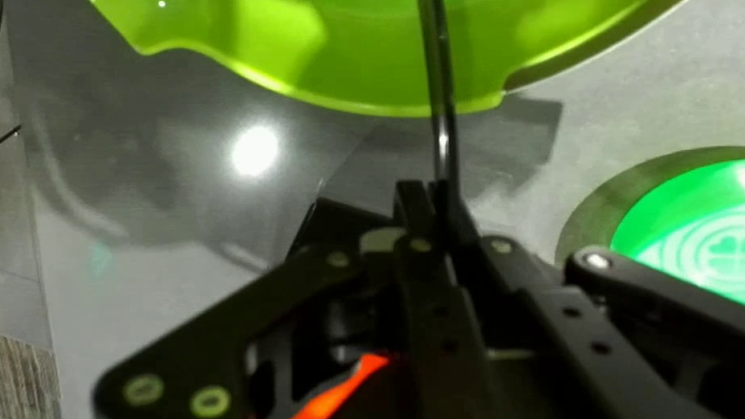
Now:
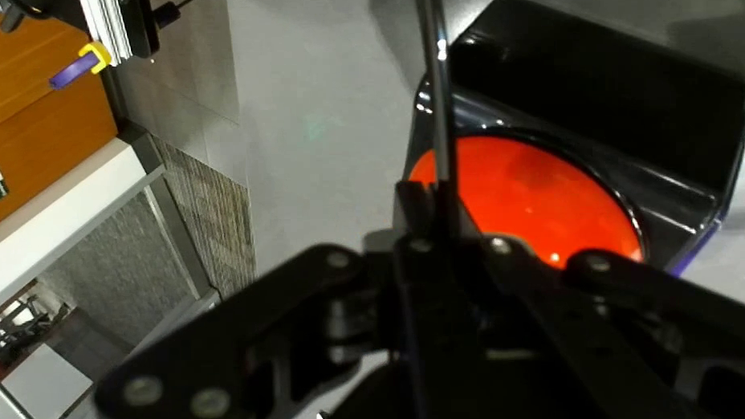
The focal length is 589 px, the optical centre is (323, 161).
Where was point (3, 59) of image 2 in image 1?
out of view
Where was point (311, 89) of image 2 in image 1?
[132, 283]
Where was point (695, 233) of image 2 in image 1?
hidden
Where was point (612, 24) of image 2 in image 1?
hidden
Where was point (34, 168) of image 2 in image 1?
out of view
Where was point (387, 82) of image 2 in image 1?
[213, 273]
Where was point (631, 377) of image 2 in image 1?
on the gripper
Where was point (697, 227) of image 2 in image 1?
hidden
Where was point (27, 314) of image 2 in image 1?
out of view
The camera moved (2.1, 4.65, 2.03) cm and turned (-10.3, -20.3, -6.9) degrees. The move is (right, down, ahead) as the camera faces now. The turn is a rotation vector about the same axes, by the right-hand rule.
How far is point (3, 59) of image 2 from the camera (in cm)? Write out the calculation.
Match in image 1: out of view, so can't triangulate
Depth by eye ≈ 191.3 cm
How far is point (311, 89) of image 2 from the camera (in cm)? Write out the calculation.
Match in image 1: (132, 283)
Lens distortion: small
Without the rotation = (132, 283) rotated by (10.3, 20.3, 6.9) degrees = (342, 161)
Shift in y = 161 - 89 = 72 px
Pixels from centre = 161 - 161 = 0 px
Depth = (focal length × move down - pixels from centre × move ahead) / shift = (589 × 4.65 - 0 × 2.03) / 72 = (2738.85 - 0) / 72 = 2738.85 / 72 = 38.0 cm
